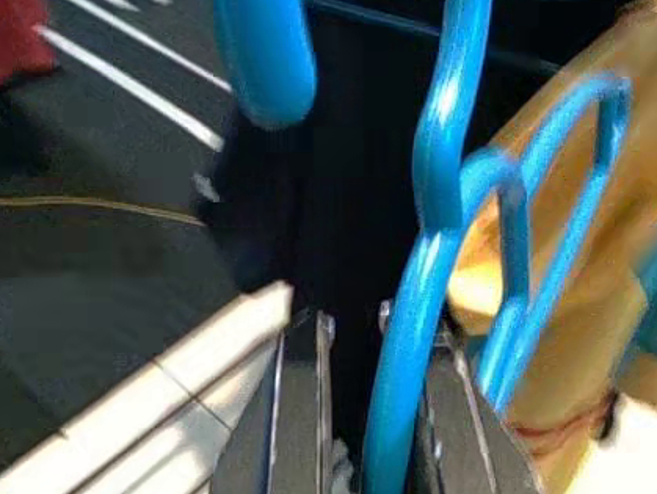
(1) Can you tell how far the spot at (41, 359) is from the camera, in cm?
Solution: The spot at (41, 359) lies at roughly 99.8 cm from the camera.
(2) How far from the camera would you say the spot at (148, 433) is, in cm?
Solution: The spot at (148, 433) is at a depth of 94.3 cm.
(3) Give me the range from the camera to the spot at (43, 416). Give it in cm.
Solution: The depth of the spot at (43, 416) is 93.4 cm.
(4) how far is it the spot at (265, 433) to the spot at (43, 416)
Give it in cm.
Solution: From the spot at (265, 433) to the spot at (43, 416) it is 98.2 cm.
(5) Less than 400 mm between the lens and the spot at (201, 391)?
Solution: No.
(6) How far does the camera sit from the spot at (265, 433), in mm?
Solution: Looking through the camera, the spot at (265, 433) is about 76 mm away.
